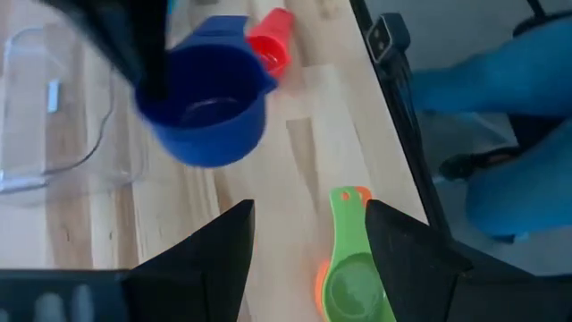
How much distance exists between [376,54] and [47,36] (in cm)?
41.5

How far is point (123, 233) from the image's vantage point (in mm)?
300

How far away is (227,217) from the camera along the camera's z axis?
0.284 feet

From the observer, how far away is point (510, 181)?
684 millimetres

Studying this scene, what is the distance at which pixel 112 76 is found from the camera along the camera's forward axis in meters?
0.350

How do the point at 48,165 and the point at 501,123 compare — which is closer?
the point at 48,165

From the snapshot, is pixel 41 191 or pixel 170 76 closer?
pixel 170 76

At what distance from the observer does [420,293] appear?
7.2 centimetres

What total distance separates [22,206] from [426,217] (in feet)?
1.439

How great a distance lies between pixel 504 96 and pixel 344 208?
65.4 cm

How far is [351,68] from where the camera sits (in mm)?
381

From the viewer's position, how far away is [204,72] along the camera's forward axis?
7.46 inches

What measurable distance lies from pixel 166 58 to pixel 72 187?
0.749 ft

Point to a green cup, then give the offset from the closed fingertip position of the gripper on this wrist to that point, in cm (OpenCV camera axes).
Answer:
(352, 267), offset (5.0, 7.8, 15.8)

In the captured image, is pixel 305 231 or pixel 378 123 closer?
pixel 305 231

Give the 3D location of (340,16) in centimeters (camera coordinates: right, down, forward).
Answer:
(7.3, -20.7, 40.5)

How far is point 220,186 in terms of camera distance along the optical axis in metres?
0.322

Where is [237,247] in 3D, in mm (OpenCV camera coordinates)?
(-14, 23, 79)
